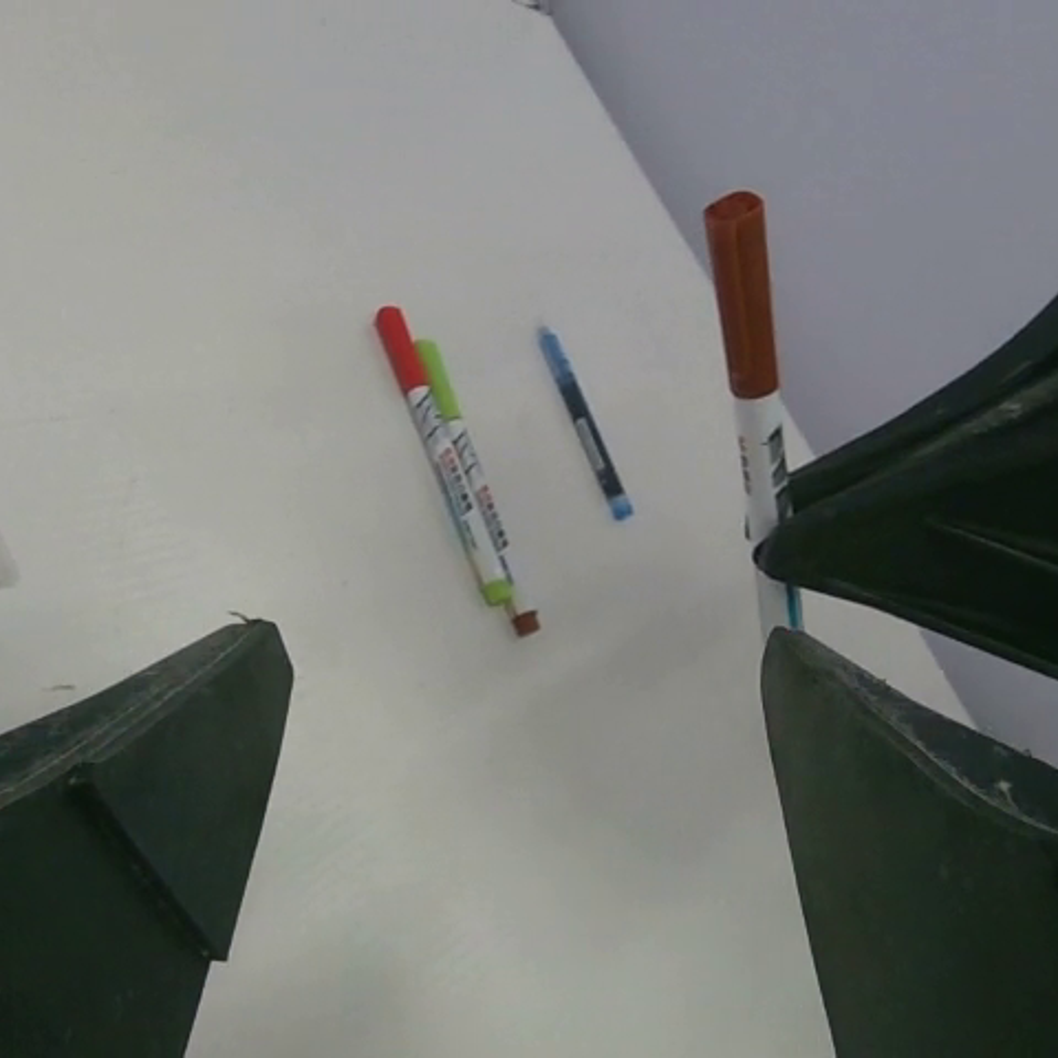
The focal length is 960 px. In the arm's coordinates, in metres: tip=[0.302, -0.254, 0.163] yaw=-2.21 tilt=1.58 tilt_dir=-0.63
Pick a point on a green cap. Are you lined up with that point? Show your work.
Green cap: at (424, 347)
Going straight down, the gripper lands at: (109, 898)
Gap right in the picture ~ 0.059 m
Gap up in the picture ~ 0.254 m
Picture right, in the arm's axes = (cos(yaw), sin(yaw)) = (cos(-2.21), sin(-2.21)) = (-0.597, -0.803)
Picture up, in the arm's axes = (-sin(yaw), cos(yaw)) = (0.803, -0.597)
Move = gap right * picture right + gap up * picture up = 0.059 * (-0.597, -0.803) + 0.254 * (0.803, -0.597) = (0.169, -0.199) m
New position = tip + move = (0.302, -0.254) + (0.169, -0.199) = (0.471, -0.453) m
Distance to move = sqrt(0.169**2 + (-0.199)**2) = 0.261 m
Lined up (within 0.02 m)? 0.261 >= 0.02, so no
